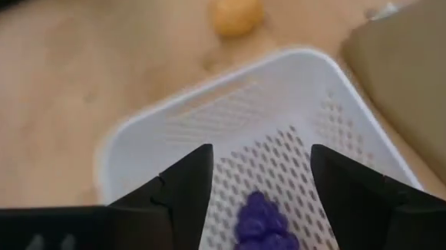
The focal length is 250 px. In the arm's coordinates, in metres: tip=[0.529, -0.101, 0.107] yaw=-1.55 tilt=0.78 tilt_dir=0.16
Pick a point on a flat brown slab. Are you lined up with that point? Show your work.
Flat brown slab: pixel (423, 65)
Going straight down, the gripper lands at: (270, 185)
Gap right in the image ≈ 0.124 m
Gap up in the image ≈ 0.085 m
Image right, in the arm's axes = (cos(yaw), sin(yaw)) = (cos(-1.55), sin(-1.55)) = (0.021, -1.000)
Image up, in the arm's axes = (-sin(yaw), cos(yaw)) = (1.000, 0.021)
Move = gap right × image right + gap up × image up = 0.124 × (0.021, -1.000) + 0.085 × (1.000, 0.021) = (0.088, -0.122) m
New position = tip + move = (0.529, -0.101) + (0.088, -0.122) = (0.617, -0.223) m
Distance to move = √(0.088² + (-0.122)²) = 0.150 m
Lined up (within 0.02 m)? 0.150 ≥ 0.02, so no
